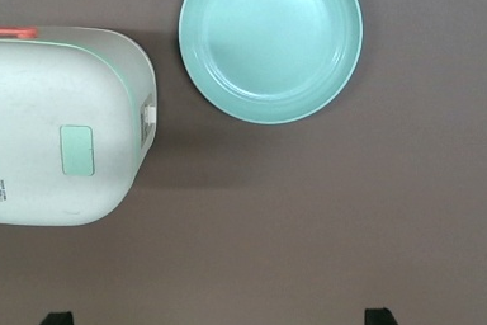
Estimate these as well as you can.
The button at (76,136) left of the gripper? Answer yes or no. Yes.
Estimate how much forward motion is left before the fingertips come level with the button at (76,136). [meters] Something like 0.248 m.
